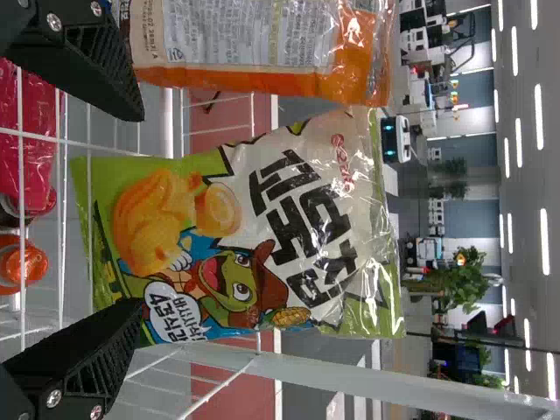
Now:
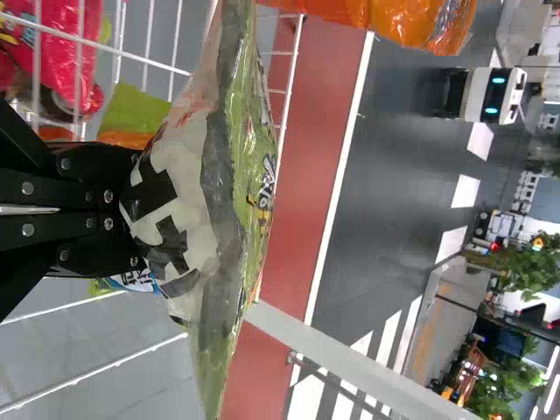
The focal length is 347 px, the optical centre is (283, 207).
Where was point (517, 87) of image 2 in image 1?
[404, 130]
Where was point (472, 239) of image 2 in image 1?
[407, 268]
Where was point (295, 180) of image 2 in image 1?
hidden
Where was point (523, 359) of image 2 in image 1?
[483, 371]
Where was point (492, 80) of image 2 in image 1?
[383, 128]
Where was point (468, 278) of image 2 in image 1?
[414, 307]
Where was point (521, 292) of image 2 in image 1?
[462, 306]
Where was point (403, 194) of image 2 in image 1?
hidden
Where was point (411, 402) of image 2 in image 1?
[428, 397]
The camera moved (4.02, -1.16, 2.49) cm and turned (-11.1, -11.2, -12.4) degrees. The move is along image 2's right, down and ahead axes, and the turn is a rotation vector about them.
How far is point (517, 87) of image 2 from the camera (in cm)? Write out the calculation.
Match in image 1: (404, 130)
Lens distortion: small
Without the rotation = (404, 130) rotated by (11.1, 11.2, 12.4) degrees = (522, 85)
Shift in x = 522 - 517 = 5 px, too small to triangulate
Depth ≈ 301.6 cm
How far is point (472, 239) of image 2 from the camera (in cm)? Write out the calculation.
Match in image 1: (407, 268)
Lens distortion: small
Without the rotation = (407, 268) rotated by (11.1, 11.2, 12.4) degrees = (475, 237)
Shift in x = 475 - 472 = 3 px, too small to triangulate
Depth ≈ 673.9 cm
